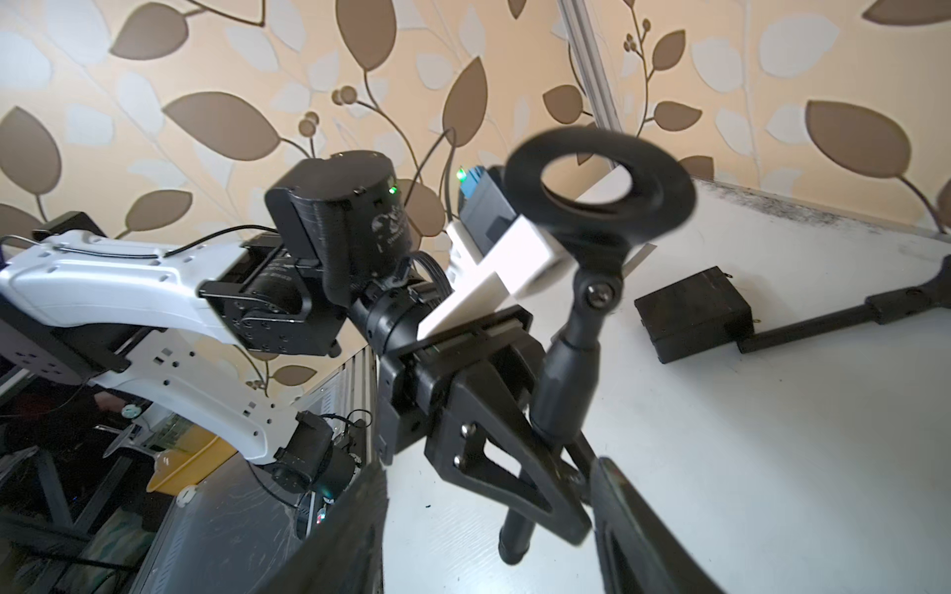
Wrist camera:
Seen from the wrist camera, the rod near (689, 313) is offset from the fingertips by 22.7 centimetres right.
Measured against the claw, the pole near (571, 380) lies right.
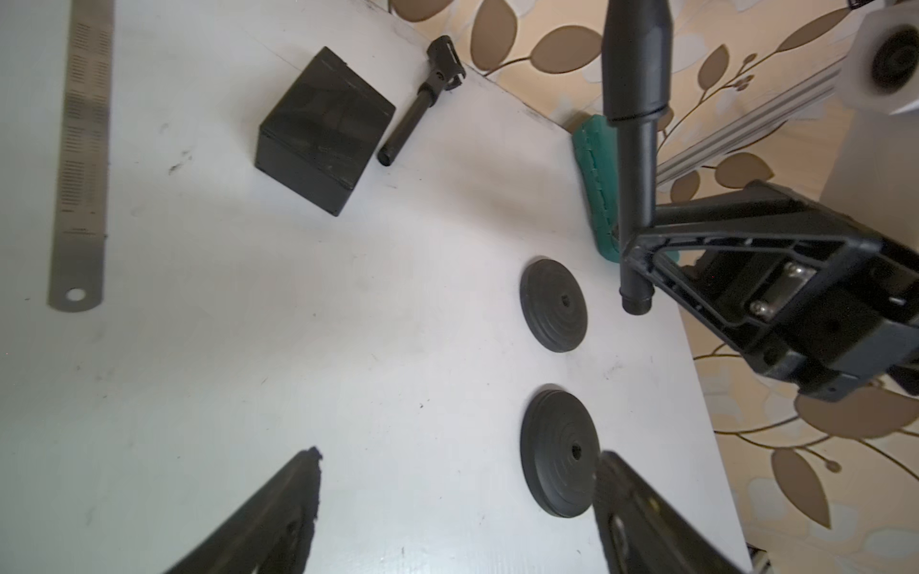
Seen from the wrist camera, the clip near (417, 115) is offset from the fingertips by 4.4 centimetres left.
Measured against the claw, the pole near (634, 163) lies right.
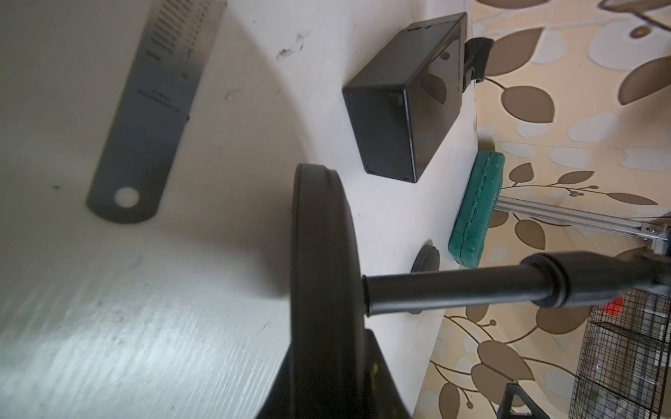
Seen from the wrist camera, the black box near (403, 104) is offset from the fingertips by 4.0 centimetres right.
Measured against the claw, the steel ruler near (144, 120) lies left.
